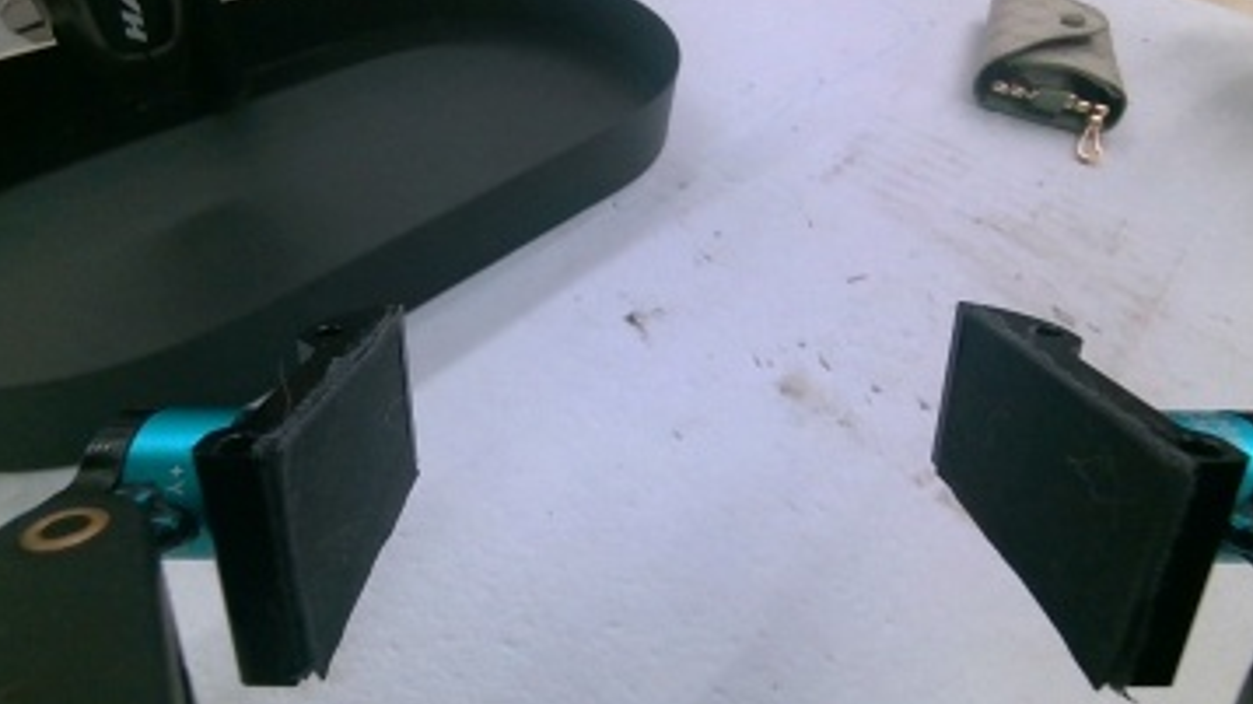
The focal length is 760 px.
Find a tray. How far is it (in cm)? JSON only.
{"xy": [218, 257], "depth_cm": 23.4}
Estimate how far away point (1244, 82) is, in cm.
40.8
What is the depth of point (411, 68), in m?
0.323
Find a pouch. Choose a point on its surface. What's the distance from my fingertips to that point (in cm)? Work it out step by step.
Where the fingertips would meet: at (674, 393), depth ≈ 11.4 cm
Pouch: at (1055, 64), depth ≈ 33.6 cm
Forward = object depth − fingertip depth = 33.6 − 11.4 = 22.2 cm
Right of the fingertips ≈ 18.9 cm
Down from the fingertips ≈ -13.1 cm
Total distance = √(forward² + right² + down²) = √(22.2² + 18.9² + (-13.1)²) = 32.0 cm
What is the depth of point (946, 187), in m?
0.304
